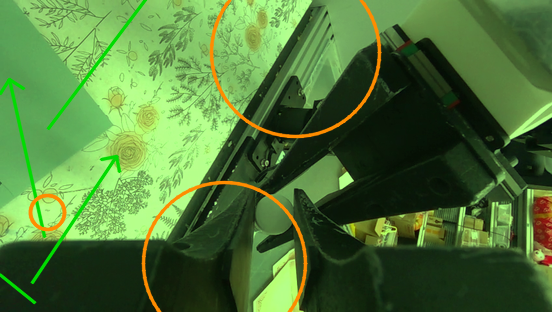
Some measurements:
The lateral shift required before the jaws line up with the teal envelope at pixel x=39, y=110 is 19 centimetres left.
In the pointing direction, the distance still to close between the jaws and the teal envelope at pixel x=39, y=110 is 9 centimetres.
